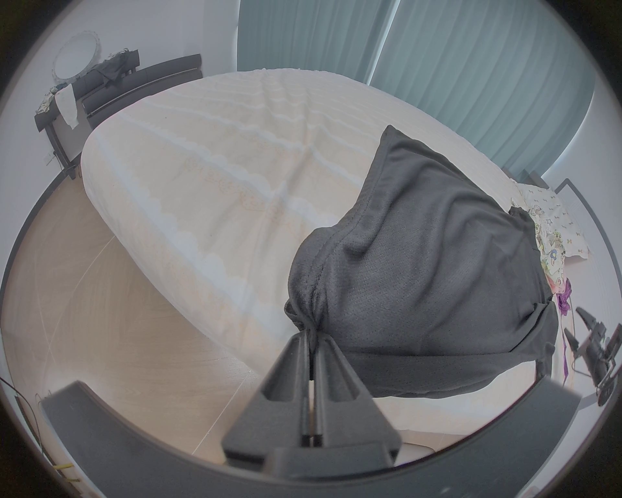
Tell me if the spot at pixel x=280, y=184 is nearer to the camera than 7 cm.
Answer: no
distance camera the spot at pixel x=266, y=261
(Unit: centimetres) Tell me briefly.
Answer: Along the camera's viewing axis, the spot at pixel x=266, y=261 is 10.3 cm out.
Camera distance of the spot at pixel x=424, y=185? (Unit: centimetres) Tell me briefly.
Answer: The z-distance from the camera to the spot at pixel x=424, y=185 is 17.3 cm.
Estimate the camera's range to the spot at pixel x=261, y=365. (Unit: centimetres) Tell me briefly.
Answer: Seen from the camera, the spot at pixel x=261, y=365 lies at a depth of 9.4 cm.
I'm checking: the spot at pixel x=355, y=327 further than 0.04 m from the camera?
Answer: yes
